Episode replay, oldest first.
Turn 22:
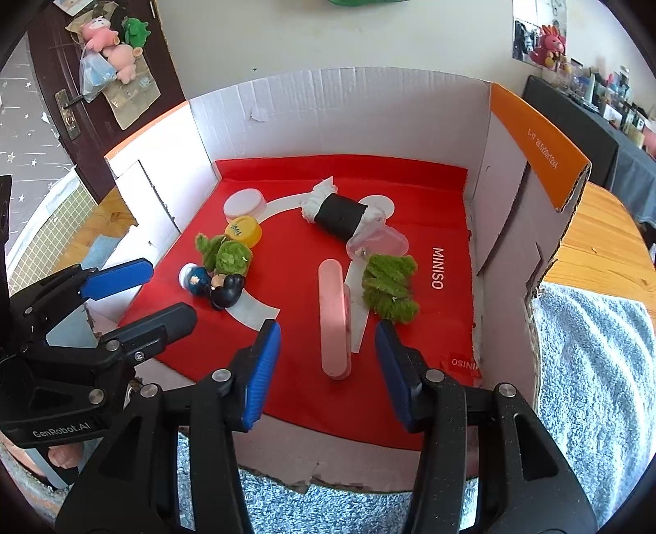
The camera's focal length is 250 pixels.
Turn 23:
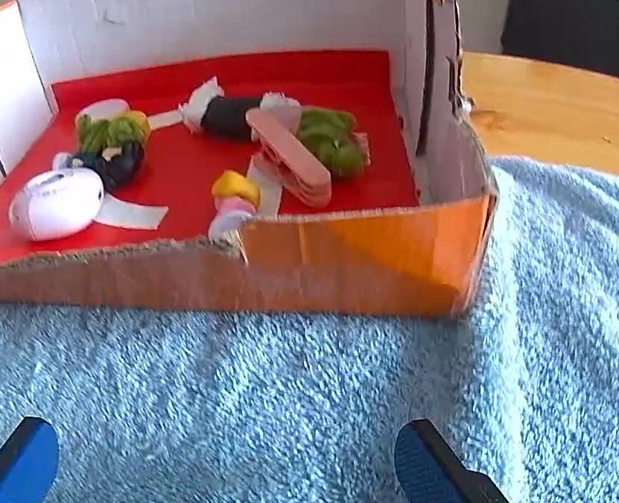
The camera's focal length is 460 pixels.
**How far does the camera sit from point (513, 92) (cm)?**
33.1

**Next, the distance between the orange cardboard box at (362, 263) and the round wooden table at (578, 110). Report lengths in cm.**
29.7

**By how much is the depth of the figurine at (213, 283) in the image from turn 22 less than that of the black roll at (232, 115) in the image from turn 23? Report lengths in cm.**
10.2

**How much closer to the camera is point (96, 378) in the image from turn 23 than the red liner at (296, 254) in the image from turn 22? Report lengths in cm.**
3.4

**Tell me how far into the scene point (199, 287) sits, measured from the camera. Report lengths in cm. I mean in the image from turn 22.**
15.7

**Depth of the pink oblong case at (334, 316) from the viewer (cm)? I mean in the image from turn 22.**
12.2

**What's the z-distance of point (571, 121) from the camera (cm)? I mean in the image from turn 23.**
30.0

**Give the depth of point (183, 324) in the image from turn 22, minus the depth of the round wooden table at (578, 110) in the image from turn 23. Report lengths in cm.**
-20.5

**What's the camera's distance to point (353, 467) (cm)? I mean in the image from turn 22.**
9.3

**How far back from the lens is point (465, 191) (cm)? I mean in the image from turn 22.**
18.7

